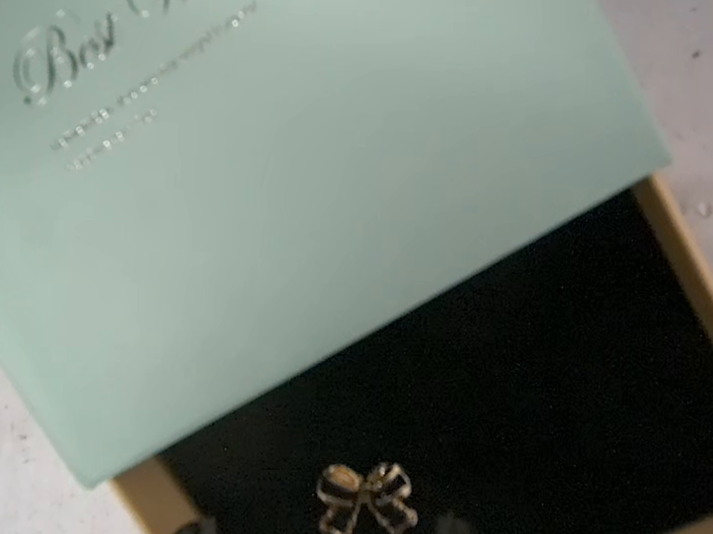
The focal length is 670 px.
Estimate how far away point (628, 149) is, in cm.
8.2
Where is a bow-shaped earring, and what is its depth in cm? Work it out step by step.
Pixel: (348, 491)
Edge pixels: (326, 504), (404, 498)
Size in the image = sqrt((404 - 326)^2 + (504 - 498)^2) = 78 px
Physical size: about 1.5 cm
Distance from the camera = focal length * physical size / size in the image = 670 * 1.5 / 78 = 12.9 cm
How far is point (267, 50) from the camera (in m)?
0.086
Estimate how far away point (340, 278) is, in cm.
8.9
